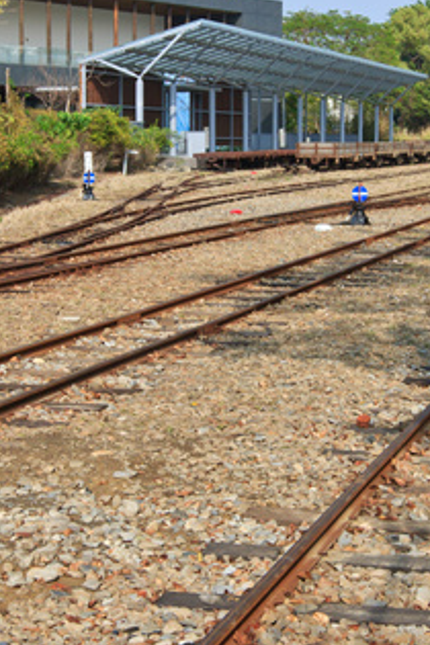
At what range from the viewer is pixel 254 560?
623 cm

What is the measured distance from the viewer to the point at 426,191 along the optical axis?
39277 millimetres

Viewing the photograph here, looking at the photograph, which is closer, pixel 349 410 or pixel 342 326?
pixel 349 410

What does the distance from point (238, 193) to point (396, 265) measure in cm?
1705

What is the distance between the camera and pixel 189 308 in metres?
14.5

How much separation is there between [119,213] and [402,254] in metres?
9.62

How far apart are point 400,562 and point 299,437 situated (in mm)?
2543

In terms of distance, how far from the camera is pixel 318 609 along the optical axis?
5610 mm

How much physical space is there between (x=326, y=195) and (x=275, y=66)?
71.3 ft

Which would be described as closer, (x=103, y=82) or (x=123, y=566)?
(x=123, y=566)

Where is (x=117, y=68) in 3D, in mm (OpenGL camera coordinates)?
(-3942, 10315, -49528)

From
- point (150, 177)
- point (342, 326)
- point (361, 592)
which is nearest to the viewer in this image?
point (361, 592)

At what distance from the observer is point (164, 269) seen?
18265 mm

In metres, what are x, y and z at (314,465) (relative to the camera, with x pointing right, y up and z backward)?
(0.65, -0.93, -7.91)

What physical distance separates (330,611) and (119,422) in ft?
12.5

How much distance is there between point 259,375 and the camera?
10.8m

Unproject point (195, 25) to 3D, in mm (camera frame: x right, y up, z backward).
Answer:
(-713, 10915, -44632)

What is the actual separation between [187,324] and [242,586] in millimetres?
7515

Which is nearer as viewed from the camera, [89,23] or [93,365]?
[93,365]

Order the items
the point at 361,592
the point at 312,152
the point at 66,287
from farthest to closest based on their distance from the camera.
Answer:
the point at 312,152 > the point at 66,287 > the point at 361,592

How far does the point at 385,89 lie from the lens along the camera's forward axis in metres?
70.0

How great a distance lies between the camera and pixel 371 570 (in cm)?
609

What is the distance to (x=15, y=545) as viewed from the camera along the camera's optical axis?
6.55m
